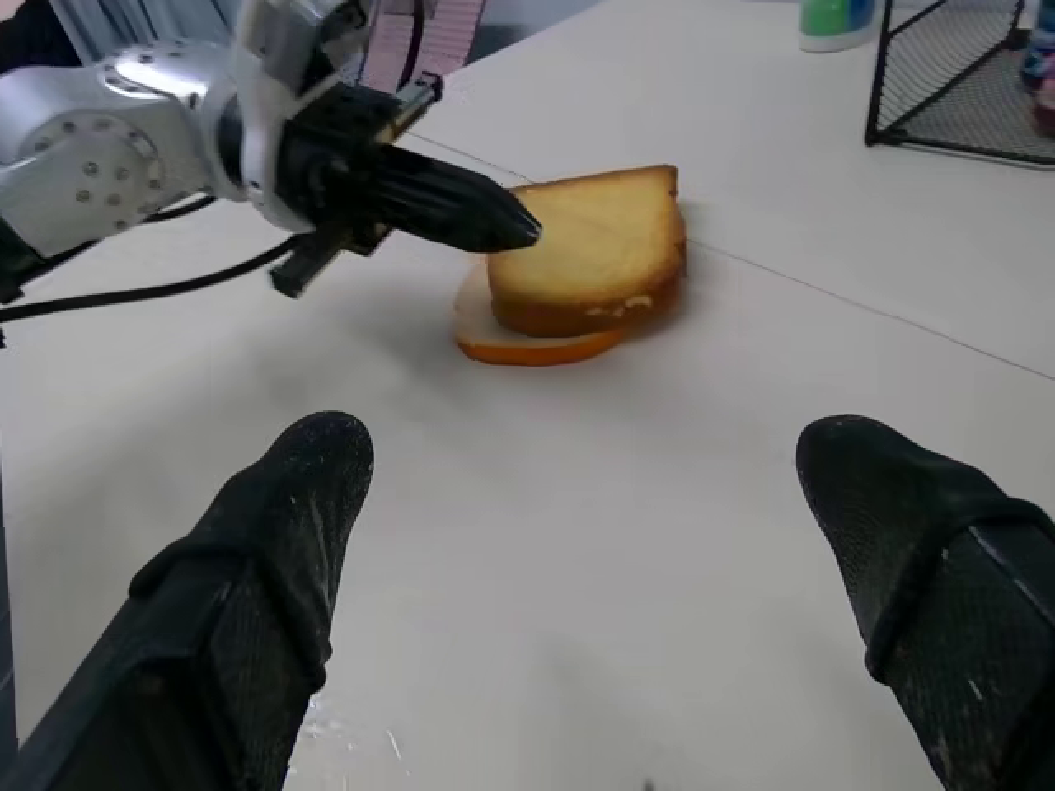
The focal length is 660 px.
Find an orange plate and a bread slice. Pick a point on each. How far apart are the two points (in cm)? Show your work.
Orange plate: at (518, 346), depth ~ 32.8 cm
Bread slice: at (602, 241), depth ~ 34.6 cm
Offset in the image plane ~ 7.3 cm
Depth offset = 34.6 - 32.8 = 1.8 cm
Straight-line distance = sqrt(offset in the image plane**2 + depth offset**2) = sqrt(7.3**2 + 1.8**2) = 7.5 cm
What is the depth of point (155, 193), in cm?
28.3
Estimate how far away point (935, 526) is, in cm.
6.9
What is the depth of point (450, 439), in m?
0.31
